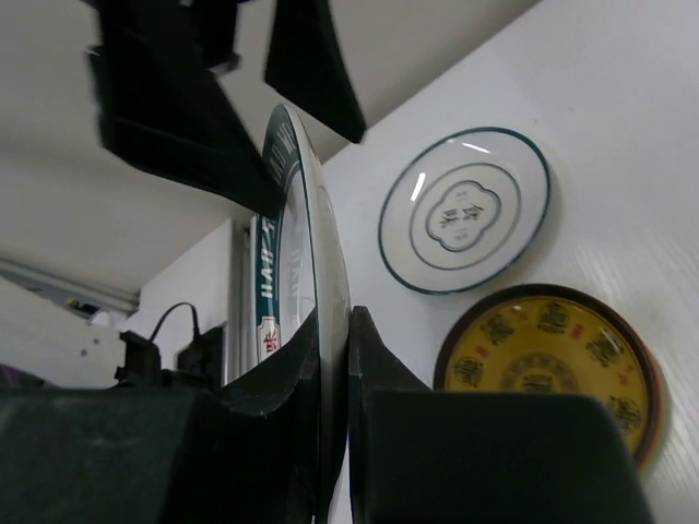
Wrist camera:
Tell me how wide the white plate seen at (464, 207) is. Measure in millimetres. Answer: 184 mm
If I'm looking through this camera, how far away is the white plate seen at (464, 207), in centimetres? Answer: 43 cm
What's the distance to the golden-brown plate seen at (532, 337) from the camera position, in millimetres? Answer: 319 mm
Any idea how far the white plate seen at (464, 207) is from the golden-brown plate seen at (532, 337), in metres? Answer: 0.16 m
